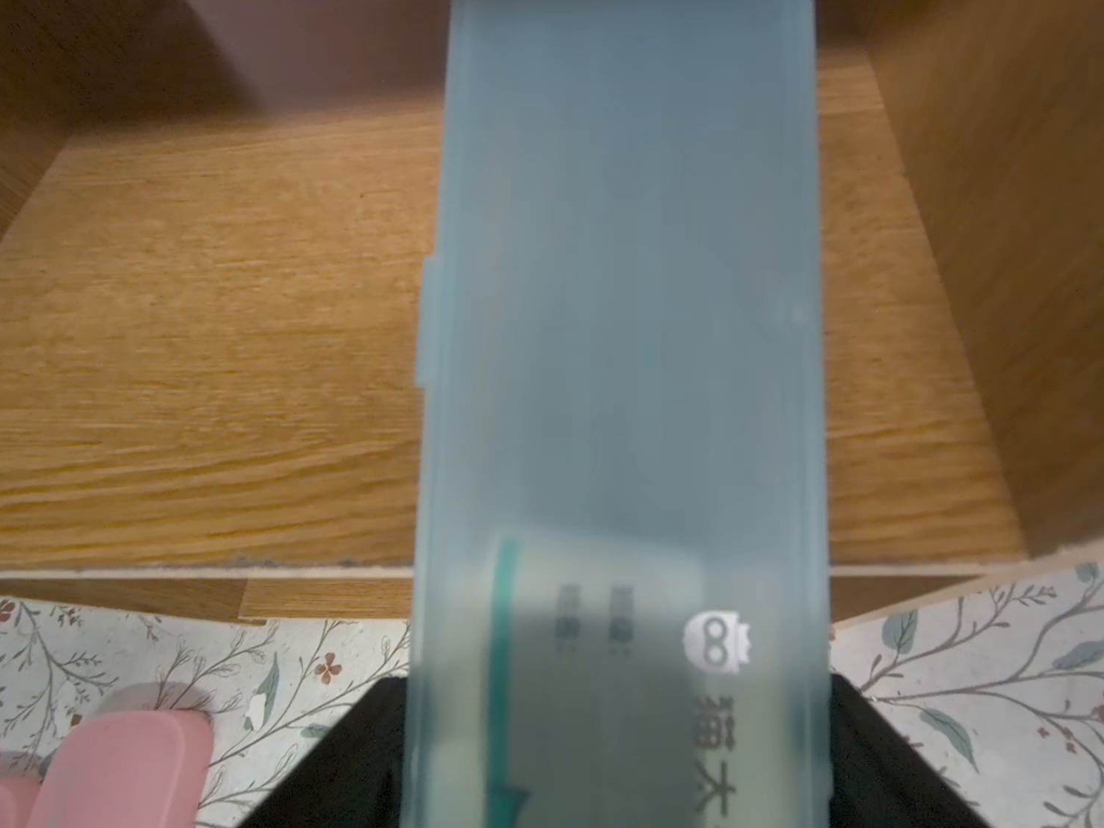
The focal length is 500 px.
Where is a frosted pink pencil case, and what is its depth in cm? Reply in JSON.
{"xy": [116, 805], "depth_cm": 24.8}
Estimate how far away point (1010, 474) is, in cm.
10.3
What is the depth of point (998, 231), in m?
0.105
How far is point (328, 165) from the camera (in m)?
0.172
